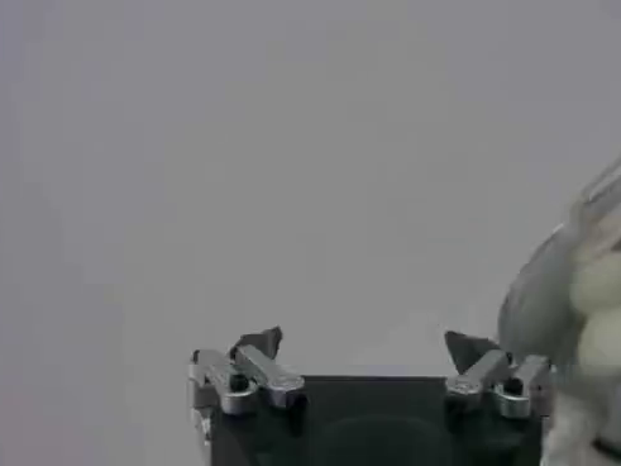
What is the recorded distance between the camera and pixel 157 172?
0.671 meters

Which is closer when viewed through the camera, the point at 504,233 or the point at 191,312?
the point at 504,233

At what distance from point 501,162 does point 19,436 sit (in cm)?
87.8

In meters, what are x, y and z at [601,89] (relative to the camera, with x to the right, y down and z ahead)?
(0.432, -0.214, 0.583)

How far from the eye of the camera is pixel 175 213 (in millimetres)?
668

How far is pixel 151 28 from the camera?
2.150 feet

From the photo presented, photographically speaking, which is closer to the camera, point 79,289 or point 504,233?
point 504,233

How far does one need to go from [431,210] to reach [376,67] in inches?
9.19

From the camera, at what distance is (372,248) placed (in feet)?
2.121

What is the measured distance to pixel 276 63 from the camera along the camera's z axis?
2.117 feet

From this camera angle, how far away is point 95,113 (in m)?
0.672

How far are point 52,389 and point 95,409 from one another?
2.96 inches

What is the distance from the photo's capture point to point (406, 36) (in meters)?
0.618

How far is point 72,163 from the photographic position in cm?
67.9

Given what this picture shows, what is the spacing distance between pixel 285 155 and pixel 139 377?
422mm

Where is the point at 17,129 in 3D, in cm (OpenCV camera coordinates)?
(-44.9, -15.9, 67.5)
